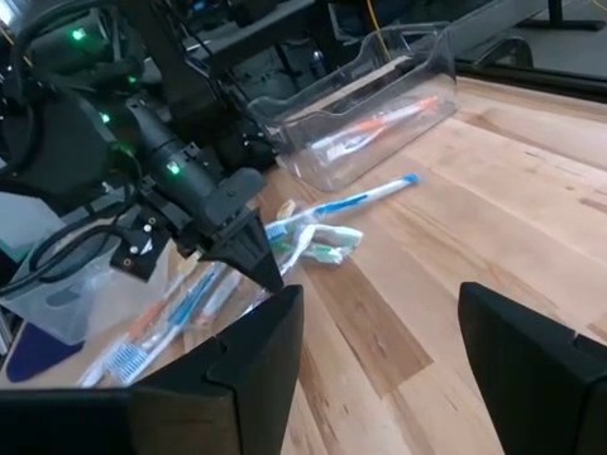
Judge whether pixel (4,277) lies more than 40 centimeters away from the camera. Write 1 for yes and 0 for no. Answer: 1
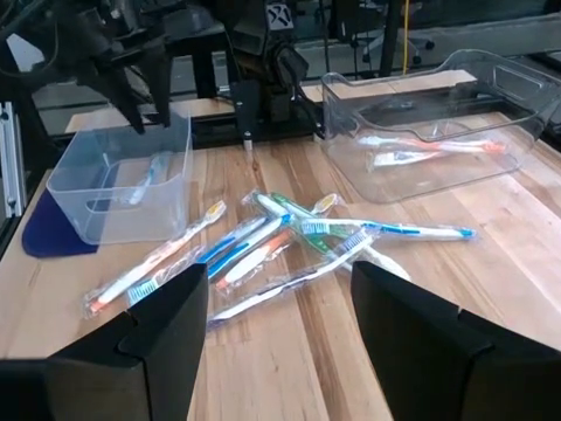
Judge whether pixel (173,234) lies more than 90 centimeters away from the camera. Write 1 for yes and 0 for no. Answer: 0
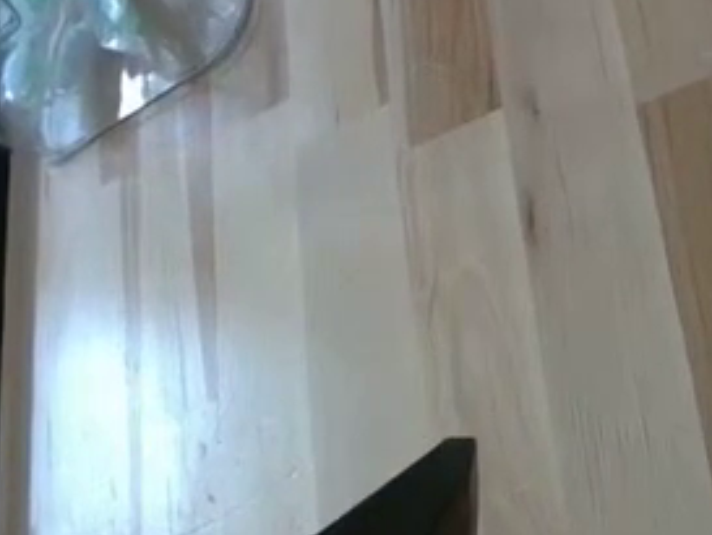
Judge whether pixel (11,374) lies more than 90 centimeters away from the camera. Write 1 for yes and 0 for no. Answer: 0
